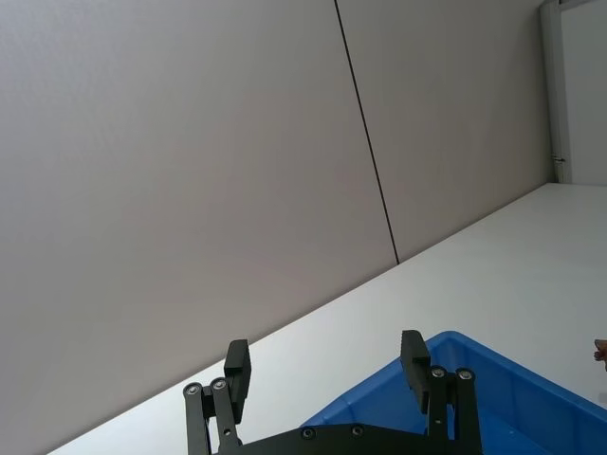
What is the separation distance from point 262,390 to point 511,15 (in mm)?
736

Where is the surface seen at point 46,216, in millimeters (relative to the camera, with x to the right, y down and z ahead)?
(-289, -6, 415)

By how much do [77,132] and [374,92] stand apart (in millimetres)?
411

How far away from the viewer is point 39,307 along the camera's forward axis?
419 millimetres

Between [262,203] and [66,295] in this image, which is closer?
[66,295]

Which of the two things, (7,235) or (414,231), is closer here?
(7,235)

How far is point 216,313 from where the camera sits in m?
0.520

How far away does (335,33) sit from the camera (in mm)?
539

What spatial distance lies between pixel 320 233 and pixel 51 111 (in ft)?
1.224

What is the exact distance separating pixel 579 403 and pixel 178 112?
479 mm

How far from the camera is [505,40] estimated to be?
2.173 ft

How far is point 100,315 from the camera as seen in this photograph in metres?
0.450

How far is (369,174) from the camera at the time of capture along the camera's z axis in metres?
0.600

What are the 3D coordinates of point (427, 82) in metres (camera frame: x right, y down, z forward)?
(0.202, -0.230, 0.616)

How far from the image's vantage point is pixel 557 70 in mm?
670

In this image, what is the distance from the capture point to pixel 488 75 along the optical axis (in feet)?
2.177

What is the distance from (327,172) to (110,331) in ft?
1.186

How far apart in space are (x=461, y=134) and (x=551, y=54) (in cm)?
22.1

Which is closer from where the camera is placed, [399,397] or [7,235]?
[399,397]

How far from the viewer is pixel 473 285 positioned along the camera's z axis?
530 mm

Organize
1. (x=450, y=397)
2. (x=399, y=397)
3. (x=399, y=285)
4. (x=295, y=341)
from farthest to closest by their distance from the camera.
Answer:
(x=399, y=285) > (x=295, y=341) > (x=399, y=397) > (x=450, y=397)

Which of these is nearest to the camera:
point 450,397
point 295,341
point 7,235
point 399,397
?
point 450,397

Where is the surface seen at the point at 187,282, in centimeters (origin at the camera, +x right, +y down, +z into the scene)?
(-15.6, 8.1, 49.4)
